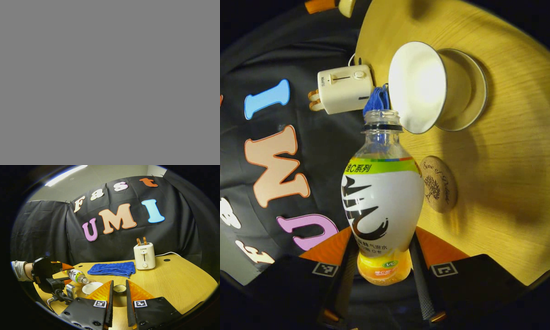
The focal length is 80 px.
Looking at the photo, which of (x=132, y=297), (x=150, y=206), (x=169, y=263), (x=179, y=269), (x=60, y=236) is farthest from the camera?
(x=60, y=236)

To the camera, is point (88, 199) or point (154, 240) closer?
point (154, 240)

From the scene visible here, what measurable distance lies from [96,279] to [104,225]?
2.362ft

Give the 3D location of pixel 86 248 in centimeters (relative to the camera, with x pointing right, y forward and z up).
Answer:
(-38.5, 114.2, -2.5)

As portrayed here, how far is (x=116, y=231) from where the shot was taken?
2.739ft

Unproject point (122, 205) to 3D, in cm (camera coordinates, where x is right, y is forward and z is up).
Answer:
(13.2, 75.0, 58.1)

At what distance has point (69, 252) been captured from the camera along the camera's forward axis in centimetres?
137.4

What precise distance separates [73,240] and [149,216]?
1335mm

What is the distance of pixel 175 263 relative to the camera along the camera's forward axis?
0.339m

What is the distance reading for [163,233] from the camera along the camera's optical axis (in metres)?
0.520

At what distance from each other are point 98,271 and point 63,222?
1600mm

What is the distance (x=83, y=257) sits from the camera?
3.936 feet

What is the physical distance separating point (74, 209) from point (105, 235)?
1251mm

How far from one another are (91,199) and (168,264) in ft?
4.978

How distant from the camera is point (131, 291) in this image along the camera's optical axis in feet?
0.297

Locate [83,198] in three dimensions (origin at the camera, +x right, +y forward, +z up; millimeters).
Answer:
(-646, 1206, 1218)

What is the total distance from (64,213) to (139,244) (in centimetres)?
195.4

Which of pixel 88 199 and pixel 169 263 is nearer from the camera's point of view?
pixel 169 263

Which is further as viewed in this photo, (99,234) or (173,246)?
(99,234)

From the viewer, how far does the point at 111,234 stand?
0.872 m

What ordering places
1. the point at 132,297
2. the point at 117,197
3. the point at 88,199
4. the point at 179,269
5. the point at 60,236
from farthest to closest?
the point at 60,236 → the point at 88,199 → the point at 117,197 → the point at 179,269 → the point at 132,297

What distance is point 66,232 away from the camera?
1.410 metres

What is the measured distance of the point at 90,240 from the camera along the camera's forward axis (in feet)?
3.577
